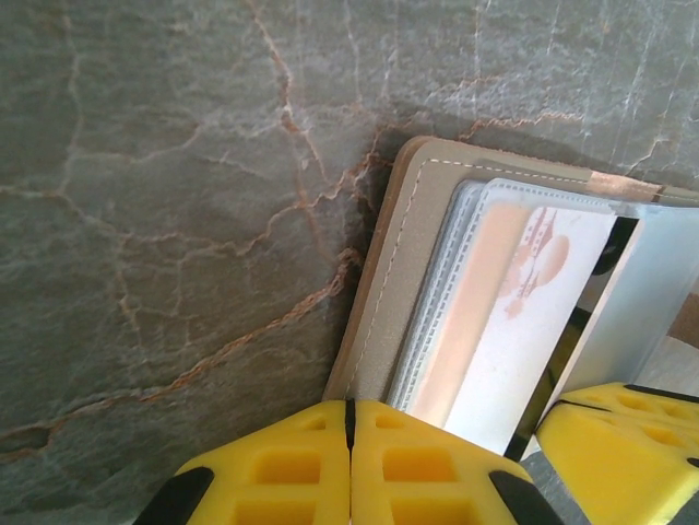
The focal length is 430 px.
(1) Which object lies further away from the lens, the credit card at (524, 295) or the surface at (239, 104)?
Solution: credit card at (524, 295)
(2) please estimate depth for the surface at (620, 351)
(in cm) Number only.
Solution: 15.4
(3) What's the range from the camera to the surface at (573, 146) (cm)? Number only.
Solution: 10.4
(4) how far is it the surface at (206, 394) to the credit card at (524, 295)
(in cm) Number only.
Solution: 7.3
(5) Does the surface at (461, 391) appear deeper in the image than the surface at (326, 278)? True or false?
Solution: True
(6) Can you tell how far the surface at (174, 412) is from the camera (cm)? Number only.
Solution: 7.5
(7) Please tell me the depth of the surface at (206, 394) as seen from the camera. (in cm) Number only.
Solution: 7.7
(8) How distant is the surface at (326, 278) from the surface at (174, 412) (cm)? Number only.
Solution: 3.6
